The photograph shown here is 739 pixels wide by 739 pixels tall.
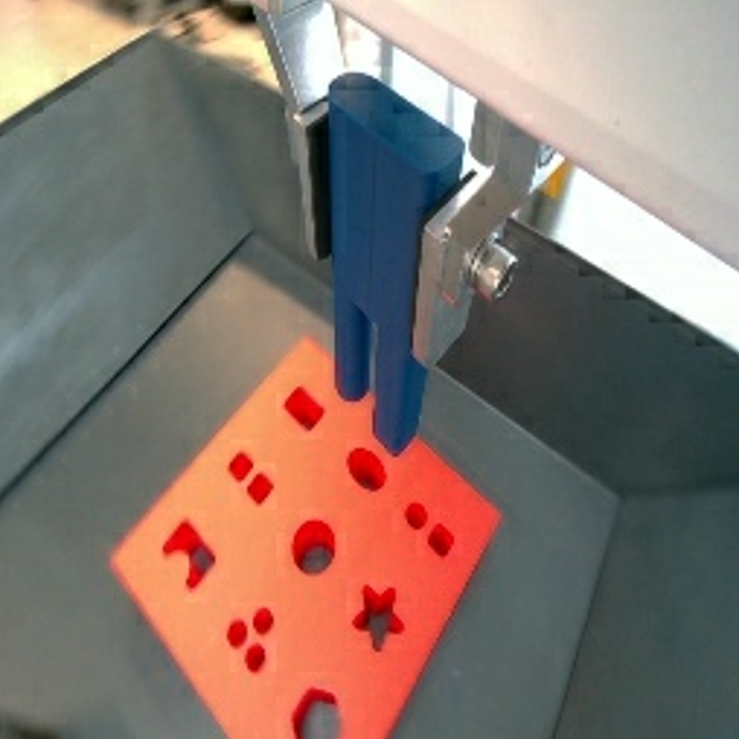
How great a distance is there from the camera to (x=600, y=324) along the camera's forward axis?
38.7 centimetres

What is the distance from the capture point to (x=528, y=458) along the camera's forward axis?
469mm

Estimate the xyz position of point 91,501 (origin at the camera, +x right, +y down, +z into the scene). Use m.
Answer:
(-0.270, 0.096, 0.432)

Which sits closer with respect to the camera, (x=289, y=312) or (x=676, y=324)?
(x=676, y=324)

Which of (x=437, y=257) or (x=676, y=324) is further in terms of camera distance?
(x=676, y=324)

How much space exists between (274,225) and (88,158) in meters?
0.21

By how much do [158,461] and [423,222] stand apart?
42.0 cm

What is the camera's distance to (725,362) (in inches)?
13.54

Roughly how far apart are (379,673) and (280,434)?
17.3 centimetres

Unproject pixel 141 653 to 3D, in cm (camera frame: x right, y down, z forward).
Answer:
(-19.3, 18.0, 37.6)

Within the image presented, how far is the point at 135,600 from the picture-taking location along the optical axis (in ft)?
1.29

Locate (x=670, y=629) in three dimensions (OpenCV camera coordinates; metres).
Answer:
(0.231, 0.150, 0.349)

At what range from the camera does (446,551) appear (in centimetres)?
39.3

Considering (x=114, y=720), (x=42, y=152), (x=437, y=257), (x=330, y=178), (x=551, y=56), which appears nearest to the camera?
(x=551, y=56)

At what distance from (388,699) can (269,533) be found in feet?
0.43

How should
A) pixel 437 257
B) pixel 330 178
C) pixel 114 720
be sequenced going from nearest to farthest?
pixel 437 257, pixel 330 178, pixel 114 720

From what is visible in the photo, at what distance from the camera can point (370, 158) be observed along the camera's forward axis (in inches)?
4.64

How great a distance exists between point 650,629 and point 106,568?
0.46m

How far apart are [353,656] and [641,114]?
334 millimetres

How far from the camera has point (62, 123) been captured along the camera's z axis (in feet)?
1.56

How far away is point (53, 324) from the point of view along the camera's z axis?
0.46 meters

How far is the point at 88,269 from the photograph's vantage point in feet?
1.58

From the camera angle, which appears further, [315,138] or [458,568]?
[458,568]
